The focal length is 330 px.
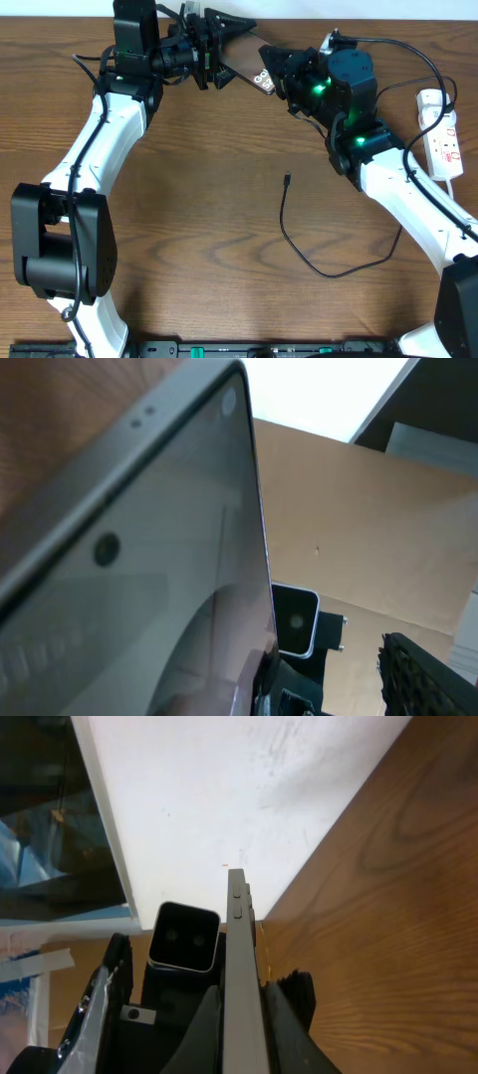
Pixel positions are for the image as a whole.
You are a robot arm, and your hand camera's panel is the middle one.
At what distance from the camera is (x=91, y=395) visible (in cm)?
40.7

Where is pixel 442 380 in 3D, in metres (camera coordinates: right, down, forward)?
(0.410, -0.317, 0.621)

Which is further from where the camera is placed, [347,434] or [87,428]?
[347,434]

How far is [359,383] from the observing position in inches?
21.81

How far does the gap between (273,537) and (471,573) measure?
0.519 m

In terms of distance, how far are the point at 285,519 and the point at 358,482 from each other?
0.214m

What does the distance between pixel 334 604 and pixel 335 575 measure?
0.079 metres

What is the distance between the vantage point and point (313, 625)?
7.63 inches

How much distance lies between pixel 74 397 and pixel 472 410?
823mm

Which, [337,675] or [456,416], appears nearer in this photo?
[456,416]

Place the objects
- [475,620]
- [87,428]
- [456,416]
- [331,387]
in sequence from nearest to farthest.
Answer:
[87,428] < [331,387] < [456,416] < [475,620]

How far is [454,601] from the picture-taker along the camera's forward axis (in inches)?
31.22

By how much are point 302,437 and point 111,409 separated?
55.4 centimetres

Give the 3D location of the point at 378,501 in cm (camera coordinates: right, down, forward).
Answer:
(36.4, -9.4, 82.7)

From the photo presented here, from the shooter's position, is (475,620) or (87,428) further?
(475,620)

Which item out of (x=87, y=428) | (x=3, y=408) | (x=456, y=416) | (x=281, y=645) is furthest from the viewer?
(x=456, y=416)

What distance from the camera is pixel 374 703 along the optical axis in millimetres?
847

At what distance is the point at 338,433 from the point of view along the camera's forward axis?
821mm

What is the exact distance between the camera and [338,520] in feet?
2.792

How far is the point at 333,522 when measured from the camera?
854mm

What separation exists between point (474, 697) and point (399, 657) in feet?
0.068

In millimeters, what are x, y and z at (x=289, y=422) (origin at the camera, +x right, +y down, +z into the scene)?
(134, -303, 857)

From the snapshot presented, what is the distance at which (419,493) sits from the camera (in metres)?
0.805
